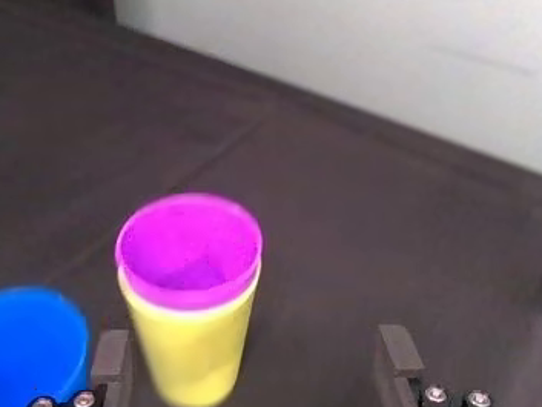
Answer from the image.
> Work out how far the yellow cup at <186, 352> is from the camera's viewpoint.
Estimated at 26.7 centimeters.
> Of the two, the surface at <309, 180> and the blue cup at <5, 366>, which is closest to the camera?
The blue cup at <5, 366>, it seems.
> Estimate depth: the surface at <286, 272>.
It's roughly 38.4 centimeters from the lens.
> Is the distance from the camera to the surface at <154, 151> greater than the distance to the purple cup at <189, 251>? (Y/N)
Y
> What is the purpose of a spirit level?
A spirit level is used to check whether a surface is horizontal or vertical.
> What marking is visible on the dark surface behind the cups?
Faint crease-like lines
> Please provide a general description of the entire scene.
A purple cup is nested inside a yellow cup on a dark surface, and a blue cup is partly visible at the left edge. Two gripper fingers appear along the bottom of the image. A pale, plain area lies beyond the dark surface in the background.
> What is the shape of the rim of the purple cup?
The rim of the purple cup is round.
